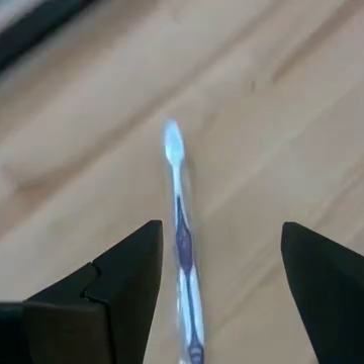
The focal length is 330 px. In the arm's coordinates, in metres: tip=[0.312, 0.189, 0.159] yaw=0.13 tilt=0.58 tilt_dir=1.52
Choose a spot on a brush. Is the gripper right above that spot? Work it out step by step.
Brush: at (179, 211)
Going straight down, the gripper lands at: (186, 251)
Offset right in the image ≈ -0.006 m
Offset up in the image ≈ 0.030 m
Image right, in the arm's axes = (cos(yaw), sin(yaw)) = (cos(0.13), sin(0.13)) = (0.992, 0.130)
Image up, in the arm's axes = (-sin(yaw), cos(yaw)) = (-0.130, 0.992)
Move = offset right × image right + offset up × image up = -0.006 × (0.992, 0.130) + 0.030 × (-0.130, 0.992) = (-0.010, 0.029) m
Goal = tip + move = (0.312, 0.189) + (-0.010, 0.029) = (0.302, 0.218) m
Distance to move = √((-0.010)² + 0.029²) = 0.031 m
Lined up (within 0.02 m)? 0.031 ≥ 0.02, so no
